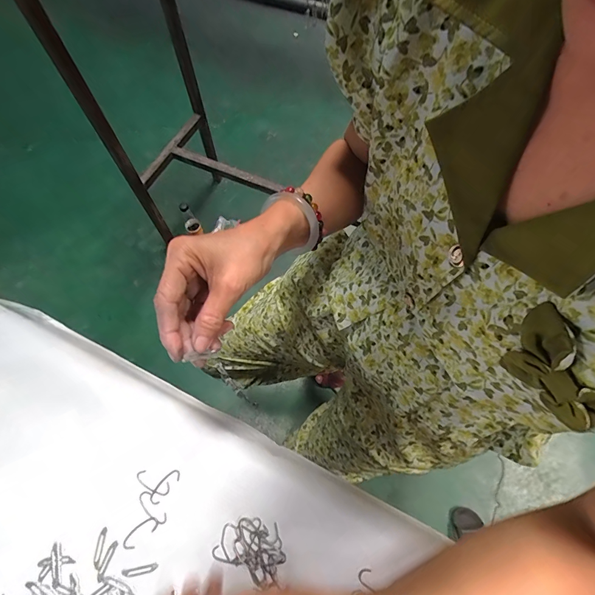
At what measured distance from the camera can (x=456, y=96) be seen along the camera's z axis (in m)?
0.218

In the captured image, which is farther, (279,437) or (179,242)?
(279,437)

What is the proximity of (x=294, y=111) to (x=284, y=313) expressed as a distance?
1.455 m

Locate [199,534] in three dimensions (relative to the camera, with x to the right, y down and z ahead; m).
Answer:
(-0.096, 0.233, 0.338)

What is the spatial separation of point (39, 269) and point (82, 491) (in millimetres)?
1257

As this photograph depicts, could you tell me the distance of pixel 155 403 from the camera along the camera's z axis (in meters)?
0.389

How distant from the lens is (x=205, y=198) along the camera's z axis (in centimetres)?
149.2

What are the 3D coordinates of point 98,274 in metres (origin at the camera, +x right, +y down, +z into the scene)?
(-0.814, -0.094, 1.407)

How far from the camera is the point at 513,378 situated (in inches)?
10.18

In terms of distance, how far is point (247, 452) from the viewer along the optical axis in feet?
1.215

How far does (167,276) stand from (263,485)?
0.244 metres

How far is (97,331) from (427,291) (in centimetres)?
124.4

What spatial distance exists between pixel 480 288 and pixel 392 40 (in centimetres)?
18.3

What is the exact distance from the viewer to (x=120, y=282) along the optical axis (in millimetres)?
1446

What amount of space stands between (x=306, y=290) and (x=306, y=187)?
0.559 feet

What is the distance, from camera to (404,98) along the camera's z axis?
25.1 centimetres

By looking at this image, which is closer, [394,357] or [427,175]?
[427,175]

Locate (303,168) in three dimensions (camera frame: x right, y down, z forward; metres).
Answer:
(0.029, -0.638, 1.703)

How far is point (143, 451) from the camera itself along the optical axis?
0.368 m

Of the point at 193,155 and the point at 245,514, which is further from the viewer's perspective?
the point at 193,155

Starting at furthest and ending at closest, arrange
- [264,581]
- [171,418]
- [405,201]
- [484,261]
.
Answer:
[171,418] > [264,581] > [405,201] > [484,261]

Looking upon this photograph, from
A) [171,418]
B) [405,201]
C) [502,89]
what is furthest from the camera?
[171,418]

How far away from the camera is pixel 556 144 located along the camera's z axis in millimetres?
183
